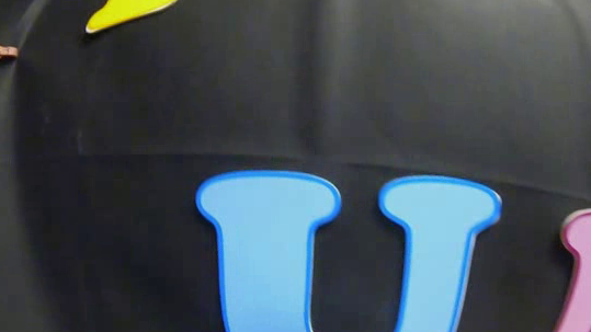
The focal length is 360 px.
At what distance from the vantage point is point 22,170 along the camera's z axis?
0.479 m

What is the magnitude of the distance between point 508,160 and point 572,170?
83 mm

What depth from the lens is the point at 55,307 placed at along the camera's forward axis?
444 millimetres

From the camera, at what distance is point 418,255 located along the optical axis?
338mm

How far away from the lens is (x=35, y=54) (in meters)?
0.510

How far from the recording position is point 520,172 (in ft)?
1.039

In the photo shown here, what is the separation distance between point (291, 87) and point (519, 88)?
25.3 centimetres

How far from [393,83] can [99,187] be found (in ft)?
1.317

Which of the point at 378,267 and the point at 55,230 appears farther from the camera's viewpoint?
the point at 55,230

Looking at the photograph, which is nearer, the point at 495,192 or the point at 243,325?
the point at 495,192

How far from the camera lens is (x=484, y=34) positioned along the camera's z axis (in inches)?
13.51

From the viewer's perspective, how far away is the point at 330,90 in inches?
14.88

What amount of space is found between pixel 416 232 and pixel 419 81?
0.602 ft

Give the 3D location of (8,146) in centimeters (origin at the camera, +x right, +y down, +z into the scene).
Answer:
(-50.6, -8.7, 48.2)

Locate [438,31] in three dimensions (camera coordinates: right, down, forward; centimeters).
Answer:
(15.7, -18.7, 35.7)

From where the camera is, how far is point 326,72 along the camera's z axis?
0.382 meters

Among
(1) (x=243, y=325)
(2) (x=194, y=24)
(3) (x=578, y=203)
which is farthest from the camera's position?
(2) (x=194, y=24)

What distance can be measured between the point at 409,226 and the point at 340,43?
24.3 centimetres

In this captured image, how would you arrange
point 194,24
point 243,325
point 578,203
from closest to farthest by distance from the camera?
1. point 578,203
2. point 243,325
3. point 194,24

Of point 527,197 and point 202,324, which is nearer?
point 527,197

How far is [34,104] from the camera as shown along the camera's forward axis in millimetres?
492

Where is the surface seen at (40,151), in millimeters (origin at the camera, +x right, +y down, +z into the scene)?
(-416, -60, 476)

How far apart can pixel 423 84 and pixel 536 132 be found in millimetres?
134
